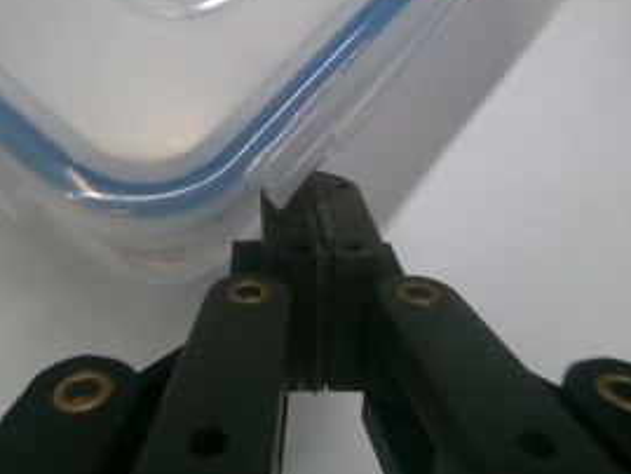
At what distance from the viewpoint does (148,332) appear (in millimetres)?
120

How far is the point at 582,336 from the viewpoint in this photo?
145mm

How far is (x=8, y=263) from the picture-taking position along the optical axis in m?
0.117

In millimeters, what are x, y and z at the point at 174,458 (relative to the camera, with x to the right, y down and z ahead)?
(-14, 22, 50)

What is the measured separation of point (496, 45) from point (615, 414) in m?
0.141

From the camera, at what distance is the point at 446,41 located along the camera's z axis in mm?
168

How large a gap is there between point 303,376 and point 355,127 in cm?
7.8

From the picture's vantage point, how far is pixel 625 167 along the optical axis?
166mm

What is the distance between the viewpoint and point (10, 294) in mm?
116

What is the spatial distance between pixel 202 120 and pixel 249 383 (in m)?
0.098

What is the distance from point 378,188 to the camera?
14.5 cm

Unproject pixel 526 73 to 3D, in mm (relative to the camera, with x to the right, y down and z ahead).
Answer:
(68, -53, 170)

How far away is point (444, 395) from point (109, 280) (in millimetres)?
91

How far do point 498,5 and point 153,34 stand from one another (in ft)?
0.380

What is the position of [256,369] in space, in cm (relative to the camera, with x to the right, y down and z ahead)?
(-0.7, 1.6, 6.2)

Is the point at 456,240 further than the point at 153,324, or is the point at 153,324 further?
the point at 456,240

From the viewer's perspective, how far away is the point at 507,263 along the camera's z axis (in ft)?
0.483

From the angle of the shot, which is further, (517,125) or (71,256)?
(517,125)

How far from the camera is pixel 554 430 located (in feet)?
0.181

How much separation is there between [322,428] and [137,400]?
71 mm

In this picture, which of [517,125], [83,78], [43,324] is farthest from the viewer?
[517,125]

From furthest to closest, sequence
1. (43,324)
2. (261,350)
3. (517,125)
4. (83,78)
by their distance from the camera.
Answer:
(517,125) > (83,78) > (43,324) > (261,350)
